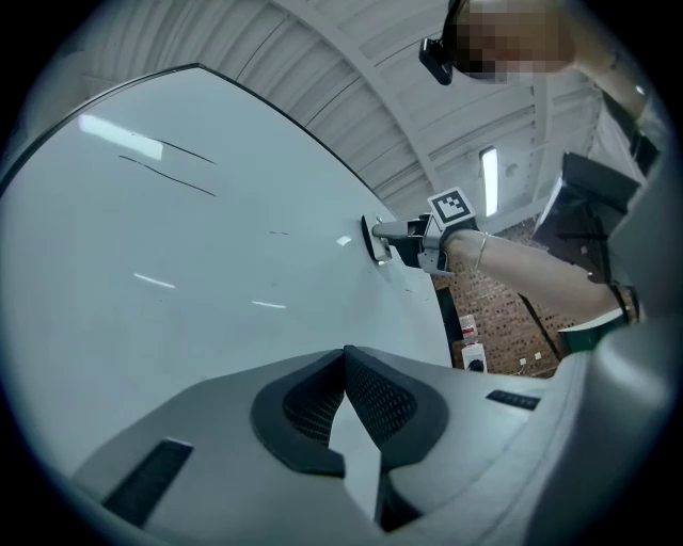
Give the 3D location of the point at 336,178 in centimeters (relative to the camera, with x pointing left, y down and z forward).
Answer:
(1.4, -21.5, 33.9)

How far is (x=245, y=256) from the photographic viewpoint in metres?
0.132

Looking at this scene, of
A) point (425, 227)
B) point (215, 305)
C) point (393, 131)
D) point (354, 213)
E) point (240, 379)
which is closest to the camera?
point (240, 379)

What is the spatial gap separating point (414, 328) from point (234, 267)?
0.393 meters

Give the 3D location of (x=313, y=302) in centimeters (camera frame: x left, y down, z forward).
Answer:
(3.2, 3.3, 17.2)

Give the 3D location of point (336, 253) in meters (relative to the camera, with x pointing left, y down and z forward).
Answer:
(0.009, -0.028, 0.236)

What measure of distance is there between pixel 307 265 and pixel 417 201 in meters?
2.191

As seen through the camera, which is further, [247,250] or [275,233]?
[275,233]

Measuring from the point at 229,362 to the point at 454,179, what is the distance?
7.540 ft

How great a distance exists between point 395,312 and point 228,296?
0.292 m

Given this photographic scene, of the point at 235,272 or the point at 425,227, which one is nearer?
the point at 235,272

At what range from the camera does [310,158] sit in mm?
282

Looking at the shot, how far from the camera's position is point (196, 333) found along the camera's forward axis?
83 millimetres

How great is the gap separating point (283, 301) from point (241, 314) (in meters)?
0.041

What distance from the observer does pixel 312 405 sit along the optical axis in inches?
2.82

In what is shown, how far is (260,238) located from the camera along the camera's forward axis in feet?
0.492

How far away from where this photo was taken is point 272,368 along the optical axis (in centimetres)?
7.6

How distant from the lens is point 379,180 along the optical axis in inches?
65.00

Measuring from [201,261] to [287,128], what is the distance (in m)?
0.338

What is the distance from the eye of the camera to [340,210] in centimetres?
29.6

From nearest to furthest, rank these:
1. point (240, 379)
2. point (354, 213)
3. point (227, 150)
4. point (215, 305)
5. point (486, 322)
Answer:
point (240, 379)
point (215, 305)
point (227, 150)
point (354, 213)
point (486, 322)

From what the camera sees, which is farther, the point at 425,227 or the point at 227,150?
the point at 425,227

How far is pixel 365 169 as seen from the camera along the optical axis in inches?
59.48
